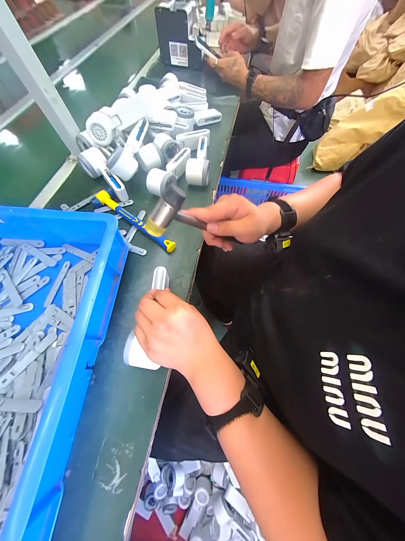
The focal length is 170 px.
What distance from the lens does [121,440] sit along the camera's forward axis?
0.842 ft

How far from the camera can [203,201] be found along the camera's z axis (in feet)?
1.511

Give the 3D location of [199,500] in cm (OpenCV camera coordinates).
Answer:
(-1.2, 86.9, 65.2)

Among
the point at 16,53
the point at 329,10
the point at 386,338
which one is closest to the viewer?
the point at 386,338

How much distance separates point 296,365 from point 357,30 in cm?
94.9

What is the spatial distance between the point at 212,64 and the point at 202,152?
489 millimetres

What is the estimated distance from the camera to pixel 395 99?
4.056 ft

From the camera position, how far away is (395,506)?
0.419 feet

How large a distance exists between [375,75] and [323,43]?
2111mm

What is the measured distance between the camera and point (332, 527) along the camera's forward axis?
0.545 feet

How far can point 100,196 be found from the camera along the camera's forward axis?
1.367 feet

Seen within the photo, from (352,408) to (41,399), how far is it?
0.384 meters

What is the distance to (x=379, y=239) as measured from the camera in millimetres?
185

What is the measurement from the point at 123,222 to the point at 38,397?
1.137 feet

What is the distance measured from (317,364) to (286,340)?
2.28 inches

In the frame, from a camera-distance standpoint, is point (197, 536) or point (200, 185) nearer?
point (200, 185)

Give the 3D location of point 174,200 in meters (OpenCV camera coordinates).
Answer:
(-0.031, -0.077, 0.187)

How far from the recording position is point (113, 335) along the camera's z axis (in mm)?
316

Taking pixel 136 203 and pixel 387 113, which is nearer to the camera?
pixel 136 203

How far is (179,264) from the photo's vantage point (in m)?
0.377

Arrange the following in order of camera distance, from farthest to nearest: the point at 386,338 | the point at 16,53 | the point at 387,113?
the point at 387,113 → the point at 16,53 → the point at 386,338

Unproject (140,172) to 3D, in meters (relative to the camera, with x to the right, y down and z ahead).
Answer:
(-0.167, -0.264, 0.466)
